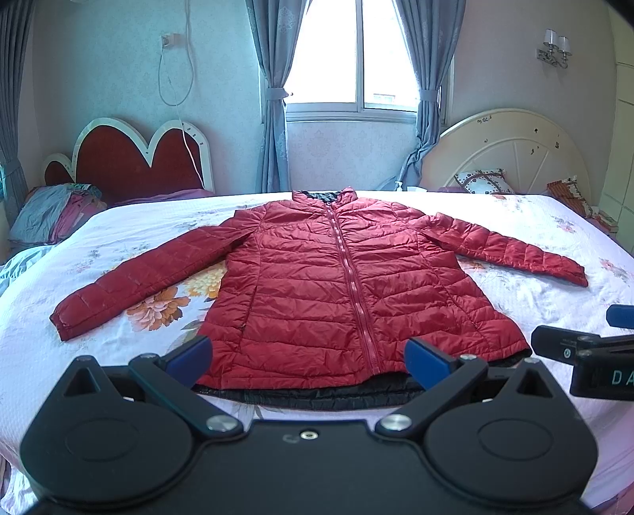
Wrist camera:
**How much further from the lens than the red quilted puffer jacket at 336,285 is the cream round headboard at 511,154, in feet?**
3.3 ft

**how far between the red heart-shaped headboard at 130,163 and the cream round headboard at 511,154
In feet, please.**
8.0 ft

**depth of the red heart-shaped headboard at 130,163
In feet, please.**
5.0 ft

**Which is closer to where the photo was taken from, the surface at 344,354 or the surface at 492,283?**
the surface at 344,354

**Camera-to-surface at 364,124 range, in feet?**
5.1 ft

**Measure how far the surface at 107,193 and the red quilted puffer jacket at 336,285 are from each other. In feet, please.**
6.1 ft

**Which one's nearer, the surface at 107,193 or the surface at 76,224?**
the surface at 76,224

**The surface at 76,224 to the surface at 265,177, how far, in feet?**
3.8 ft

